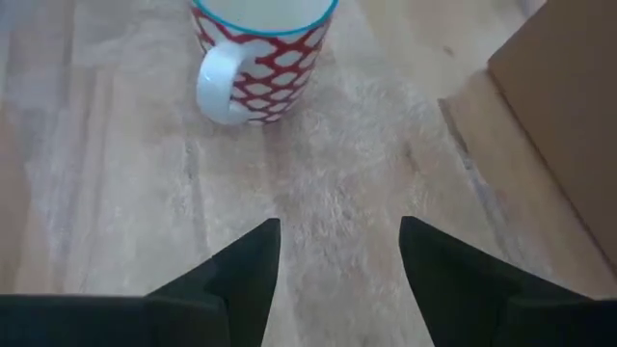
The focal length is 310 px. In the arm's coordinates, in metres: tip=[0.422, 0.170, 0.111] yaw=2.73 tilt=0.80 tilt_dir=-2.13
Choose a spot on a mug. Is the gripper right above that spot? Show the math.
Mug: pixel (260, 43)
Going straight down, the gripper lands at: (301, 272)
Gap right in the picture ≈ -0.034 m
Gap up in the picture ≈ 0.101 m
Picture right, in the arm's axes = (cos(yaw), sin(yaw)) = (cos(2.73), sin(2.73)) = (-0.916, 0.400)
Picture up, in the arm's axes = (-sin(yaw), cos(yaw)) = (-0.400, -0.916)
Move = gap right × picture right + gap up × picture up = -0.034 × (-0.916, 0.400) + 0.101 × (-0.400, -0.916) = (-0.009, -0.106) m
Goal = tip + move = (0.422, 0.170) + (-0.009, -0.106) = (0.413, 0.064) m
Length of the move = √((-0.009)² + (-0.106)²) = 0.106 m
Lined up (within 0.02 m)? 0.106 ≥ 0.02, so no
